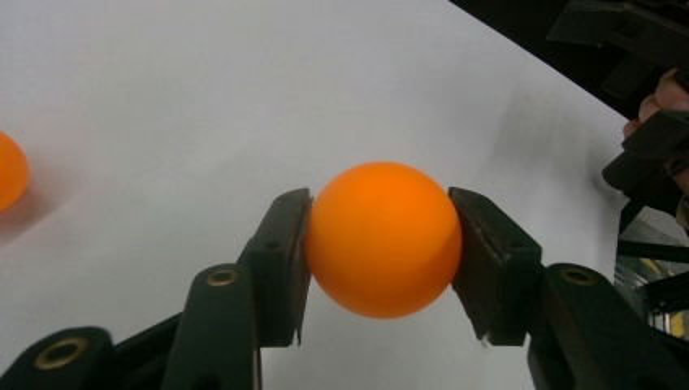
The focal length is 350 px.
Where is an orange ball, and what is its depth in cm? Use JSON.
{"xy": [384, 233], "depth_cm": 6.6}
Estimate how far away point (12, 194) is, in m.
0.139
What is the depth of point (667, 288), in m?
1.117
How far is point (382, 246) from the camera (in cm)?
6.6
